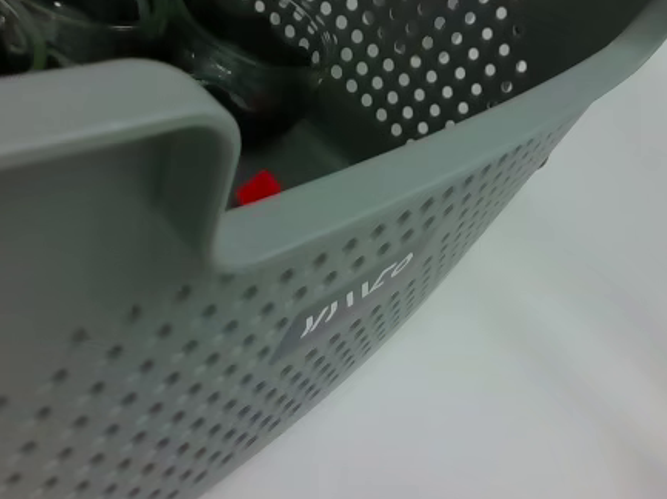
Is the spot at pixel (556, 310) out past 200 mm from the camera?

yes

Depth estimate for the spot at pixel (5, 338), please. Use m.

0.120 m

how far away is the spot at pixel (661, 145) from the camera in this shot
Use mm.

626 mm

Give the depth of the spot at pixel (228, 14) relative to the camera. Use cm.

44.1 cm

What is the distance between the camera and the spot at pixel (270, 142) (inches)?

16.6 in

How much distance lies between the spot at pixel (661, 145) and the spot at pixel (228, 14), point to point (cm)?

32.7 cm

